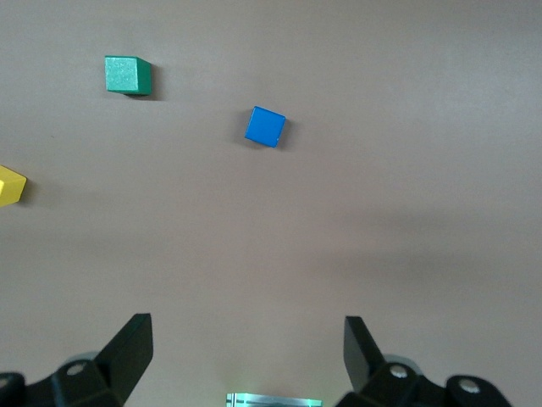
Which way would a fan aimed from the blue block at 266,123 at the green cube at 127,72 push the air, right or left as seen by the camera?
Left.

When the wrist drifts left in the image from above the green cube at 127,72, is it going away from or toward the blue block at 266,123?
Away from.

